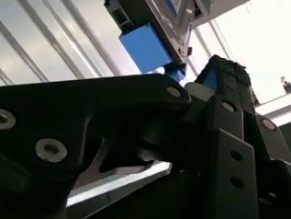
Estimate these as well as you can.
does the surface at column 92, row 28 sit closer to the lens than the surface at column 65, row 86 does No.
which is nearer, the surface at column 99, row 191 or the surface at column 88, row 90 The surface at column 88, row 90 is closer to the camera.
Of the surface at column 171, row 203 and the surface at column 147, row 148, which sits deeper in the scene? The surface at column 147, row 148 is further away.
